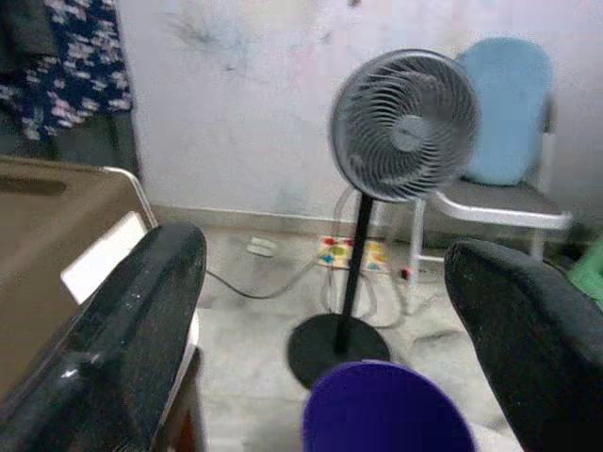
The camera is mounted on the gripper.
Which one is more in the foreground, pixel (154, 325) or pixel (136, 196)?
pixel (154, 325)
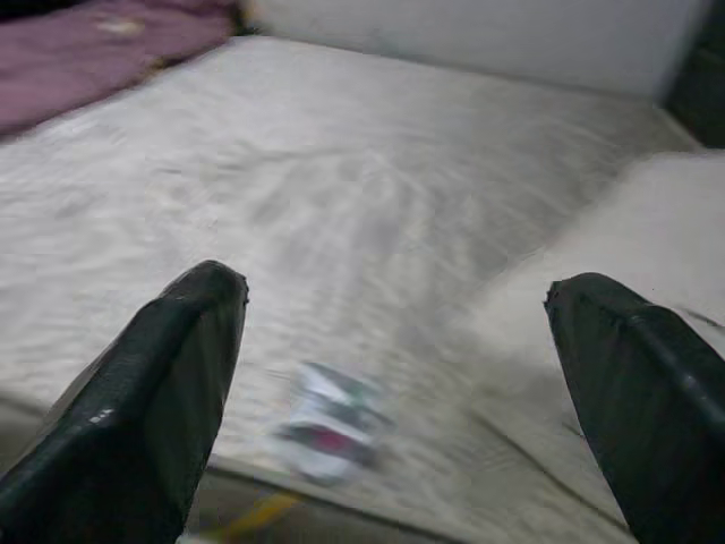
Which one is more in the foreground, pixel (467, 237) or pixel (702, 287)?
pixel (702, 287)
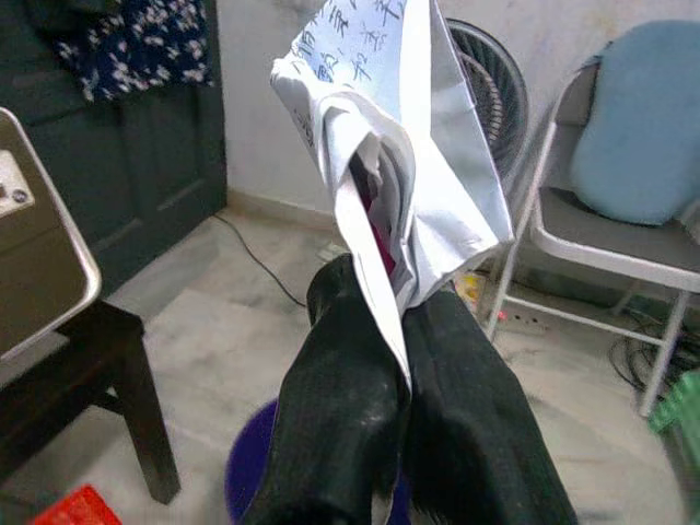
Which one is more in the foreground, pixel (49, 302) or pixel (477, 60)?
pixel (49, 302)
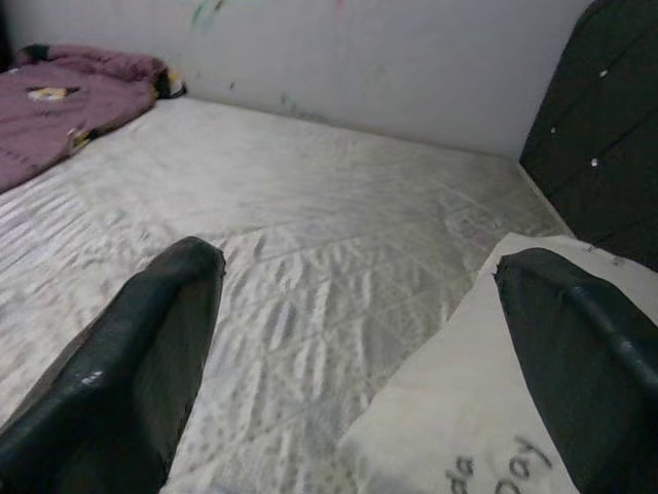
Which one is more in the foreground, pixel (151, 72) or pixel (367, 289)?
pixel (367, 289)
